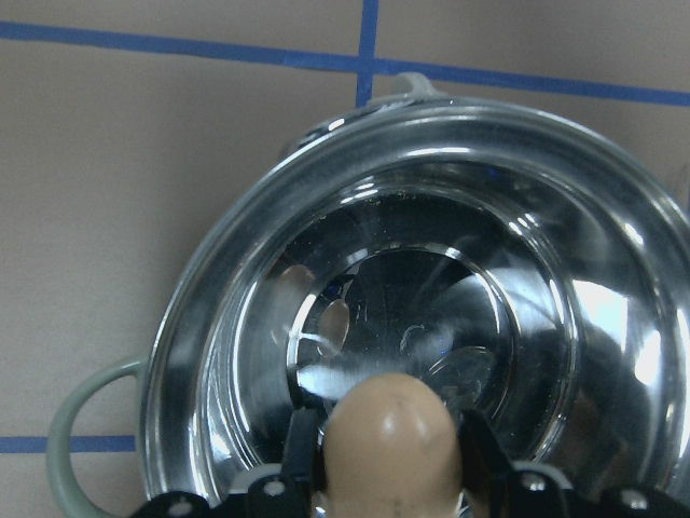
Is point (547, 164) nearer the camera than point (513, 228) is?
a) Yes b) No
a
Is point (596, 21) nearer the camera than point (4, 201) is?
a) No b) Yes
a
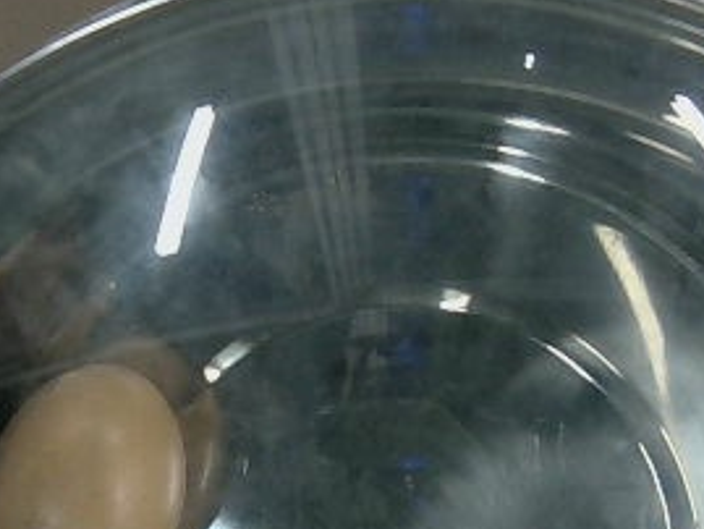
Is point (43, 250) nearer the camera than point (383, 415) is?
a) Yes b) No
a
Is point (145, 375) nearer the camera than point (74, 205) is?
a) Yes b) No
b
